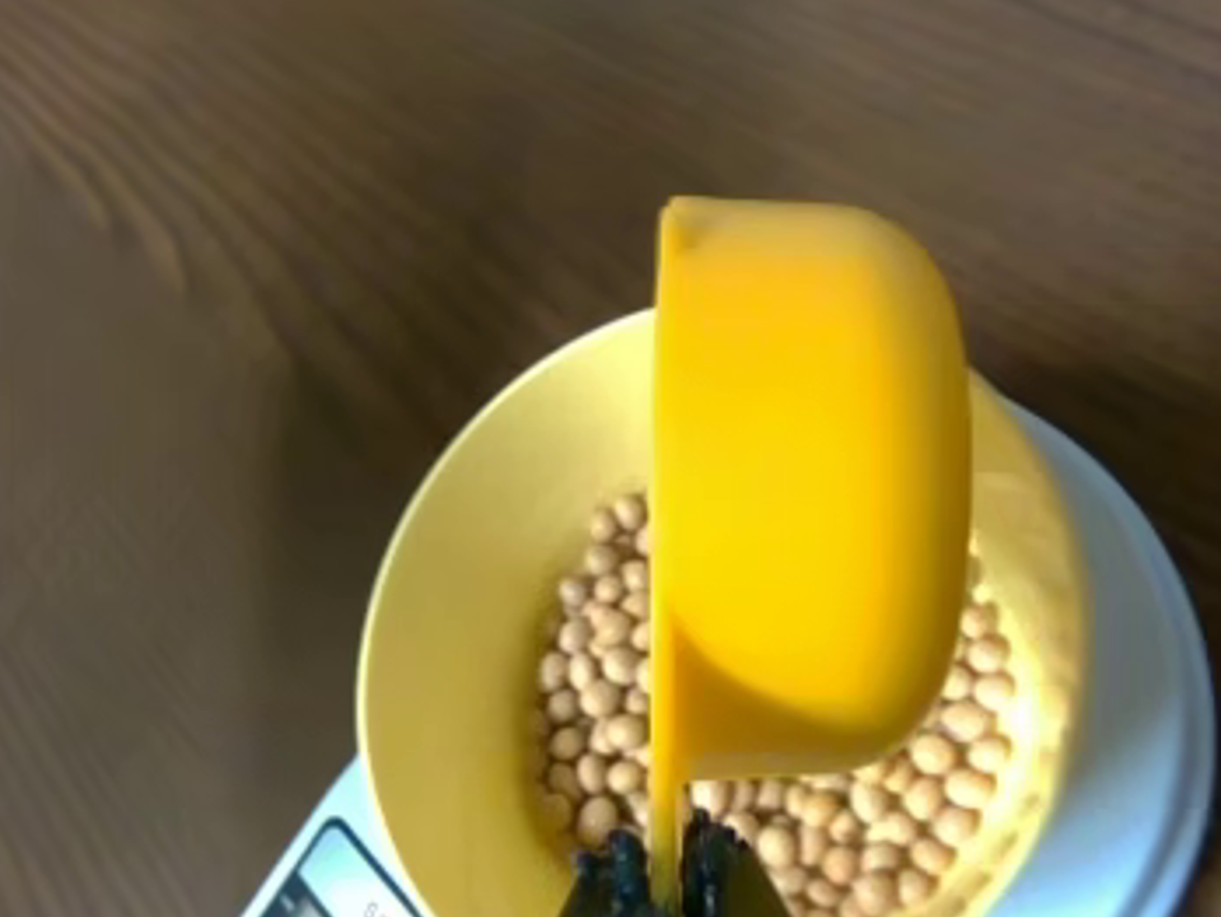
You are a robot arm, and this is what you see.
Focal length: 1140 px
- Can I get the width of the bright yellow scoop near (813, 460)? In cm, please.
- Roughly 2.8 centimetres.
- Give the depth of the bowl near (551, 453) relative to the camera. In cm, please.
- Roughly 21.4 centimetres.
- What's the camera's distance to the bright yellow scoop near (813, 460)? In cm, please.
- Roughly 10.0 centimetres.
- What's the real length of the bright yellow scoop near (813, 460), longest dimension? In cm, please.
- Roughly 5.6 centimetres.
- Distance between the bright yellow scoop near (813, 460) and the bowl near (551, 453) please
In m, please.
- Roughly 0.118 metres.
